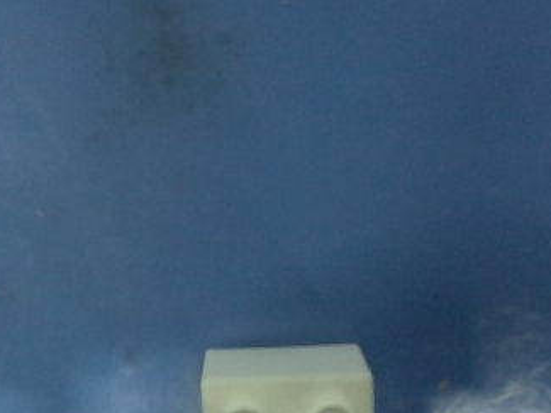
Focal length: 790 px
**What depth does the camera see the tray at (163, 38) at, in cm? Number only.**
15.8

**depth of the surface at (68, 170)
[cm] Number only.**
16.1

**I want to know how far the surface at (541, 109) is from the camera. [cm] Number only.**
16.3

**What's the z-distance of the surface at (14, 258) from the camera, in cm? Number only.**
16.4

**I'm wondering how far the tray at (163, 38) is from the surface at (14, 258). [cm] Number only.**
5.6

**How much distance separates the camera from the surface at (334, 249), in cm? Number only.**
16.5

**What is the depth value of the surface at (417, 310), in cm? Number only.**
16.8

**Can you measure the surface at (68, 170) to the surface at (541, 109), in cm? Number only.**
9.7

